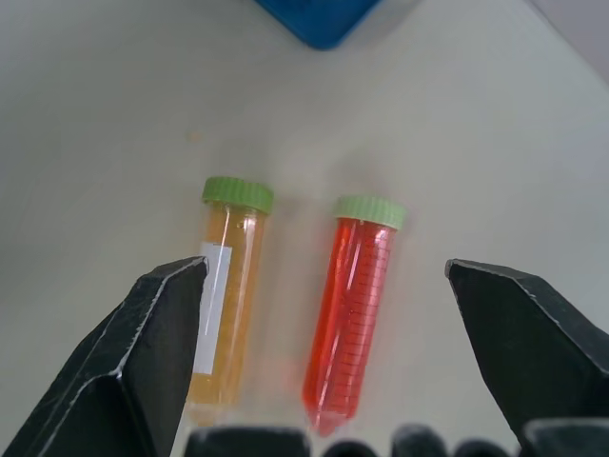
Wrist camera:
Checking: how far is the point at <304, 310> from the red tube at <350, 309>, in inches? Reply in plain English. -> A straight line from the point at <304, 310> to the red tube at <350, 309> would be 1.1 in long.
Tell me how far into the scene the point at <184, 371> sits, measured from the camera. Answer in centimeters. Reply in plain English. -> Seen from the camera, the point at <184, 371> lies at a depth of 7.9 cm.
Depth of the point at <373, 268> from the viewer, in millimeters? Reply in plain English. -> The estimated depth of the point at <373, 268> from the camera is 183 mm.
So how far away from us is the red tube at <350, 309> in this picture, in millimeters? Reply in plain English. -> Relative to the camera, the red tube at <350, 309> sits at a depth of 181 mm.
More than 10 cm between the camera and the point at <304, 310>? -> yes
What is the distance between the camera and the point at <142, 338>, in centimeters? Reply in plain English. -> In camera coordinates, the point at <142, 338> has a depth of 6.3 cm.
